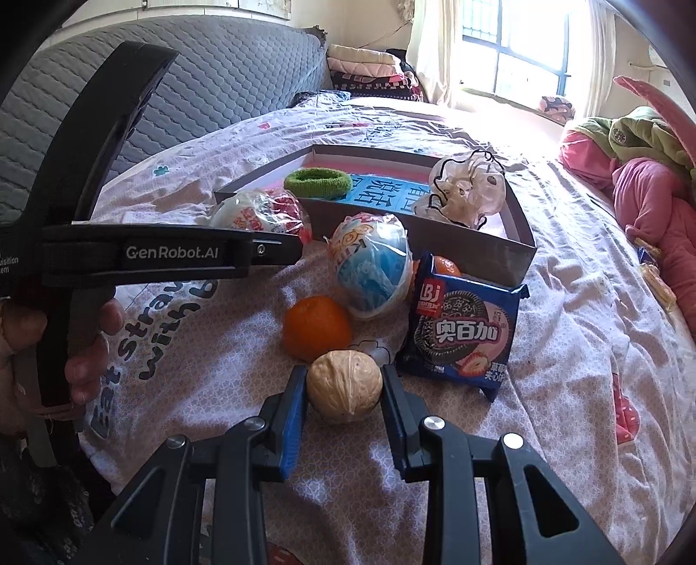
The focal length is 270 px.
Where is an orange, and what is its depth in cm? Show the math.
Position in the image: (316, 328)
Edge pixels: (281, 339), (349, 314)
Size in pixels = sqrt((349 - 281)^2 + (339 - 314)^2) = 72 px
True size: about 4.0 cm
Depth = focal length * true size / size in pixels = 270 * 4.0 / 72 = 15.0 cm
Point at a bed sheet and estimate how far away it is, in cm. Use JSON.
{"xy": [566, 270], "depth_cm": 20.2}
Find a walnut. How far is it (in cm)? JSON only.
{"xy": [345, 385], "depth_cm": 10.0}
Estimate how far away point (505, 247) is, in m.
0.166
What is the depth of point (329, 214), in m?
0.204
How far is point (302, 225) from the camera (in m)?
0.165
